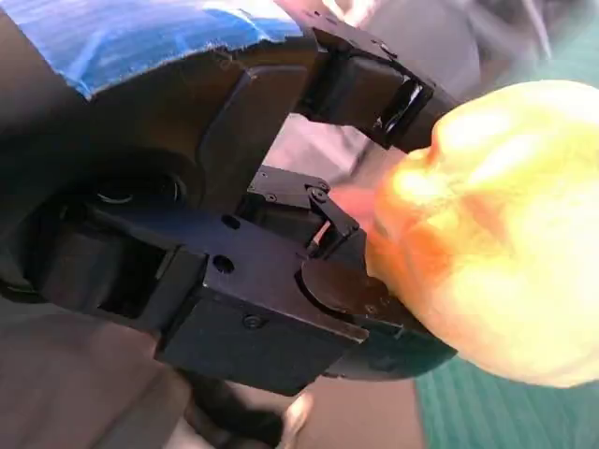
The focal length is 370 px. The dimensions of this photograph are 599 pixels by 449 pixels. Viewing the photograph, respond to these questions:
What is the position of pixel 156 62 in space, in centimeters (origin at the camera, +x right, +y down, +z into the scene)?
(-2.1, -2.4, 5.4)

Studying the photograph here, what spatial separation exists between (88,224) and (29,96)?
0.064 ft

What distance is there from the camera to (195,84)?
6.0 centimetres

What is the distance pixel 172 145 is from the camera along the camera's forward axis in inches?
2.54

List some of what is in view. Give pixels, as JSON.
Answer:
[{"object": "bun", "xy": [495, 234]}]

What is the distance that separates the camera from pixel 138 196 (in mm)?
63

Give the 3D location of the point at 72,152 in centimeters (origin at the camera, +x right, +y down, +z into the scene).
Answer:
(-3.4, -1.1, 5.4)

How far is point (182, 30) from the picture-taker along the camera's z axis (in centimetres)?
5.7

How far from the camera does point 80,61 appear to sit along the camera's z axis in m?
0.051

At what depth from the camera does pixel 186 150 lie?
0.067 meters

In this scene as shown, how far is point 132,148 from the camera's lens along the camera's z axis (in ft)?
0.198

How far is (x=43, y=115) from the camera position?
0.161ft
